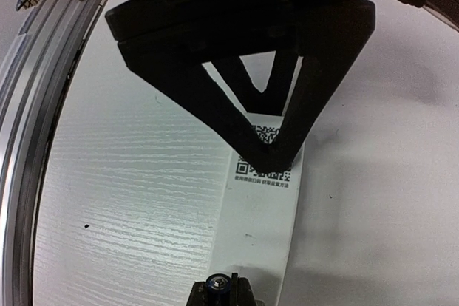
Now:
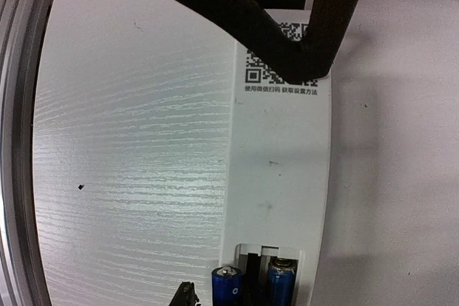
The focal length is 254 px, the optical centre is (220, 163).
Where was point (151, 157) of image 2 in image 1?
[154, 215]
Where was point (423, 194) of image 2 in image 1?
[371, 268]
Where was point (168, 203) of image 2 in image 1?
[163, 254]
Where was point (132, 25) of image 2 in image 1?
[153, 98]
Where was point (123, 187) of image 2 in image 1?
[126, 234]
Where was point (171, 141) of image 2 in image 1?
[172, 205]
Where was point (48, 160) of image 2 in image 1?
[58, 195]
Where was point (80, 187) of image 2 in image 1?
[86, 226]
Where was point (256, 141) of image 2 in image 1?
[240, 218]
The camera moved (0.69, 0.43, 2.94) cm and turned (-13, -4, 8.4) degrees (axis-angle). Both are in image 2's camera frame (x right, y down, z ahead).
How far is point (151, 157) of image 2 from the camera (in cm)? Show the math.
In image 1: (154, 215)
Lens distortion: small
With the camera's turn undone = (154, 215) rotated by (13, 4, -8.4) degrees = (178, 164)
Shift in x = 178 - 151 = 27 px
Pixels from centre = 178 - 220 = -42 px
Depth = (focal length × move right - pixels from centre × move ahead) / shift = (254 × 0.69 - (-42) × 2.94) / 27 = (175.26 - (-123.48)) / 27 = 298.74 / 27 = 11.1 cm
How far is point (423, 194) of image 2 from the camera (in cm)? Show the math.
In image 1: (371, 268)
Lens distortion: too large to triangulate
Depth by eye ≈ 8.6 cm
